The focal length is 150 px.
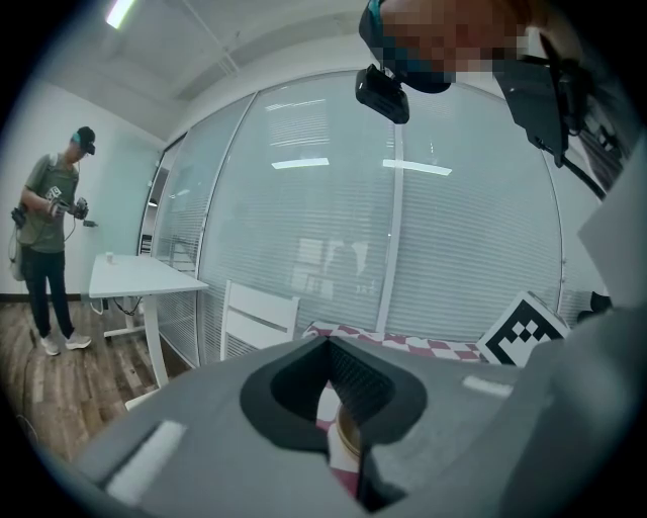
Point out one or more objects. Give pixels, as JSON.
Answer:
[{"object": "person", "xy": [56, 243]}, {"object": "bowl", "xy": [346, 436]}]

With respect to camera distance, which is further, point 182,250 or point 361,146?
point 182,250

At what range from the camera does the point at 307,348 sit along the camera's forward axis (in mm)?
87

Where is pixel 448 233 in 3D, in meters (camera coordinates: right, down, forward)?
(0.482, -0.103, 0.495)

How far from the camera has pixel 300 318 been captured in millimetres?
618

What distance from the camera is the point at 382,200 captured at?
56.5 centimetres

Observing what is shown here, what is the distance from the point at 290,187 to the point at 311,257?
0.353 meters

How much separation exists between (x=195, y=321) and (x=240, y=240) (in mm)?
660

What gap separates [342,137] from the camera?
624 mm

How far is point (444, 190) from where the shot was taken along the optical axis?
502 millimetres

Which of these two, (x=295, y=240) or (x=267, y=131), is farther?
(x=267, y=131)

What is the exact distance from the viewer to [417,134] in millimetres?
533

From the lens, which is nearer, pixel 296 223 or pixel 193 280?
pixel 296 223

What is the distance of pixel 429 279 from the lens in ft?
1.667

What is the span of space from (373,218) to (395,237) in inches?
4.49

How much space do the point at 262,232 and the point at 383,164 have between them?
63.1 centimetres

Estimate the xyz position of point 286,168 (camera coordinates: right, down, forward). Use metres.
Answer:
(-0.191, -0.459, 0.688)

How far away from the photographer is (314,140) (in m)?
0.660
